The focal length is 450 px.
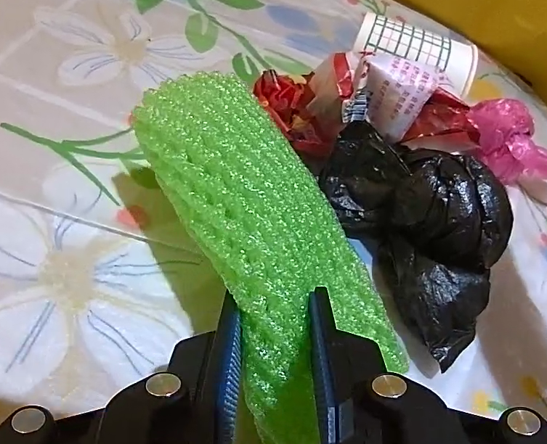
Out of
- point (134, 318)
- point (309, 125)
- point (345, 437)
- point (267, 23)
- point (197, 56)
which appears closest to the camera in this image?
point (345, 437)

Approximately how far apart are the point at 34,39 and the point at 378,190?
0.601ft

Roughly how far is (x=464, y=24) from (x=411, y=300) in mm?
374

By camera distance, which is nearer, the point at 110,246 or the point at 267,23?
the point at 110,246

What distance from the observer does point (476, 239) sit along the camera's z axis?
0.525 ft

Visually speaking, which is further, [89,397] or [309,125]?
[309,125]

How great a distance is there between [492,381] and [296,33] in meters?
0.259

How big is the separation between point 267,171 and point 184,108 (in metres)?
0.033

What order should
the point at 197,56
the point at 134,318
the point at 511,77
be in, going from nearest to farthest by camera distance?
the point at 134,318, the point at 197,56, the point at 511,77

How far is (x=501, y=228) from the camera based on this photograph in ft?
0.537

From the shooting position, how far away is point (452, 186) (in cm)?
16.2

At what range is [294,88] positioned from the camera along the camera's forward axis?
0.612ft

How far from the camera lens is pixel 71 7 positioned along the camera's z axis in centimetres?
21.6

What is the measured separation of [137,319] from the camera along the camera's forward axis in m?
0.131

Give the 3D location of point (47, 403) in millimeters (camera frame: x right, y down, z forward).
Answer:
(-62, 51, 103)

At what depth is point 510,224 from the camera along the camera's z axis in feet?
0.551

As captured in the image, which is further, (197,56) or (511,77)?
(511,77)

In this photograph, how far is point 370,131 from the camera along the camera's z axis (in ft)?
0.573

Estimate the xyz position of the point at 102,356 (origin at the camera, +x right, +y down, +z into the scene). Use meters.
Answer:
(-0.050, 0.040, 0.119)

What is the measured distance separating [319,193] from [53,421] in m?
0.107

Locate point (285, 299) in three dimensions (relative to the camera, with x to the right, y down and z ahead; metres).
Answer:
(0.003, 0.021, 0.117)

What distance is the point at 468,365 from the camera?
173 millimetres

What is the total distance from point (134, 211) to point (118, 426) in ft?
0.323
